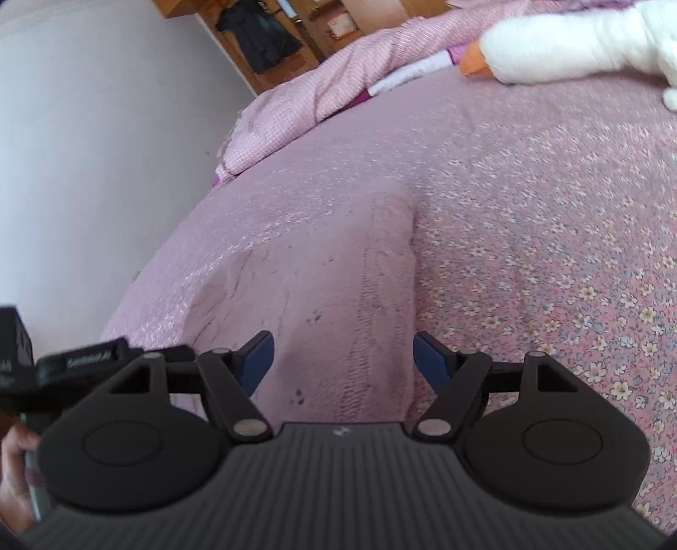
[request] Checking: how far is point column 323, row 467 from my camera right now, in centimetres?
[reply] 4.6 cm.
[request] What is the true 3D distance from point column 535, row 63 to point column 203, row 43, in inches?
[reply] 142.1 in.
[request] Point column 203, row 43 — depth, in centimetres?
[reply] 258.7 cm.
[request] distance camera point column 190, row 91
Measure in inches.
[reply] 95.0 in.
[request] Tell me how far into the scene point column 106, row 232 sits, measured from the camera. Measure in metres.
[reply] 1.650 m.
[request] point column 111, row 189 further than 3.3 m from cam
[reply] No.
